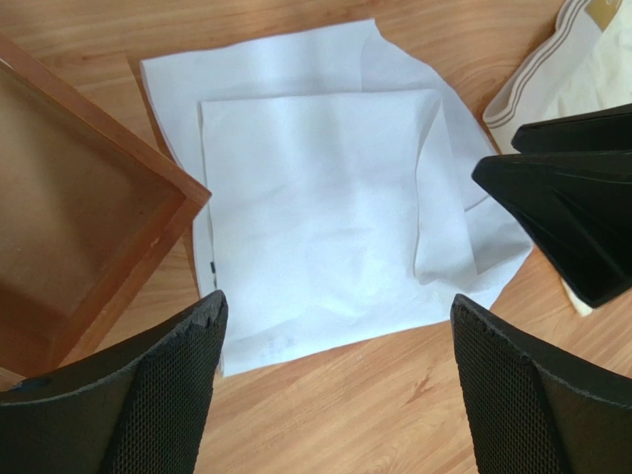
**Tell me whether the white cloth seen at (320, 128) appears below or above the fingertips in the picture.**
above

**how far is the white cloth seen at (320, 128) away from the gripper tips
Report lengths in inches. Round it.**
5in

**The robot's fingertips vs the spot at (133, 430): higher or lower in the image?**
higher

